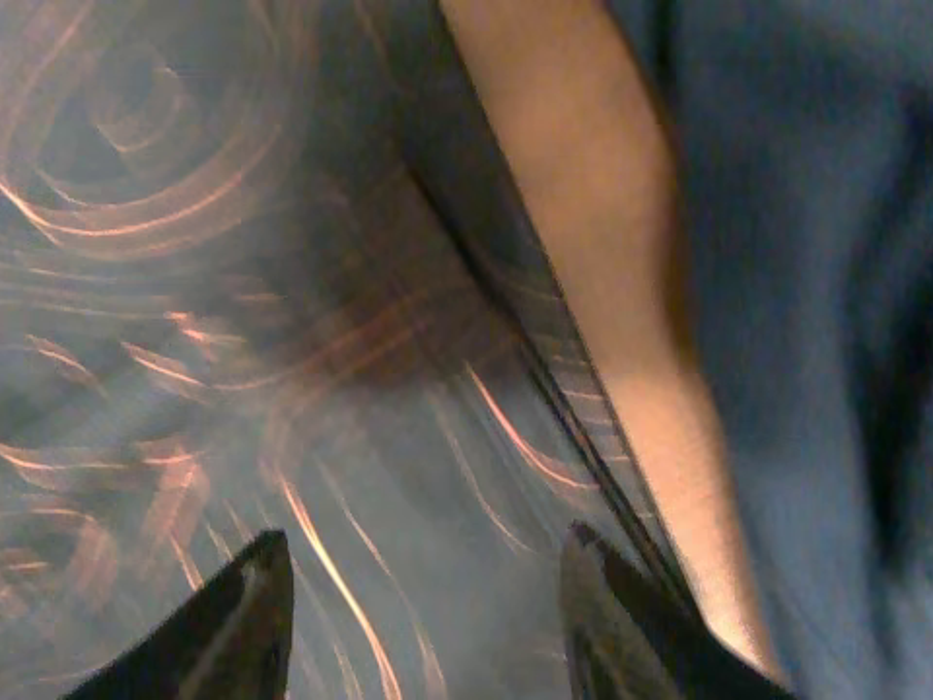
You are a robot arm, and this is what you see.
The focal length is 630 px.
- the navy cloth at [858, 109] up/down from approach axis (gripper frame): up: 6.2 cm
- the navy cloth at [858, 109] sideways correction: right: 9.2 cm
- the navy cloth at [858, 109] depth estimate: 13.2 cm
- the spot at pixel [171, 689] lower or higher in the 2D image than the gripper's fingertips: lower
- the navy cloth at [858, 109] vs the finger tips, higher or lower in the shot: higher
